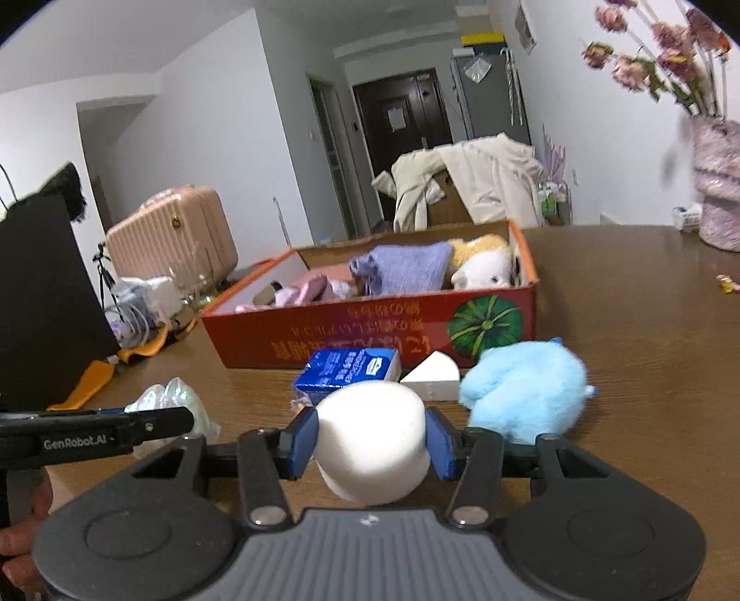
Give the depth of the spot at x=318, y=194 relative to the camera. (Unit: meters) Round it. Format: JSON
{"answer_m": 3.1}
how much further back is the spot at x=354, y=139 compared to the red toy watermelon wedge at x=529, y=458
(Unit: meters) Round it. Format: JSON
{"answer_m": null}
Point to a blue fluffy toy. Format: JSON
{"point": [525, 391]}
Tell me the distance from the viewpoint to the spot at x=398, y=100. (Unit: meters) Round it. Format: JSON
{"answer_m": 3.9}
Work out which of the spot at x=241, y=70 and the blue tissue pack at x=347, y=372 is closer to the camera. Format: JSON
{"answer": "blue tissue pack at x=347, y=372"}
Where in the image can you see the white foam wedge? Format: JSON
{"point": [433, 377]}
